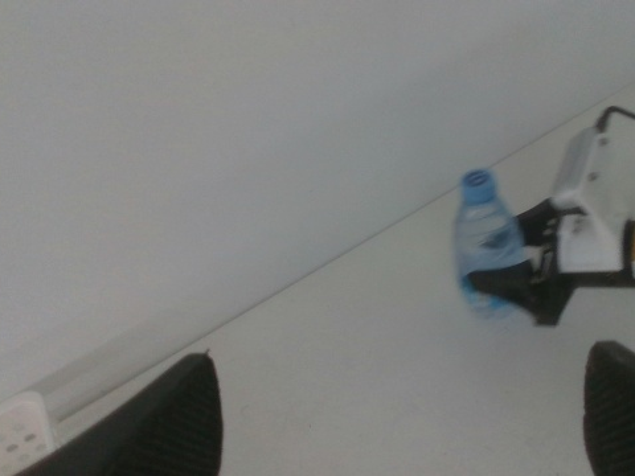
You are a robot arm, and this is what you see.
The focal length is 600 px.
Operator: Relative to the gripper, is the bottle at [486, 232] on the left?
Robot: no
Operator: The bottle at [486, 232]: how far in front of the fingers, along the direction the hand points, in inches?
Robot: approximately 14.9 inches
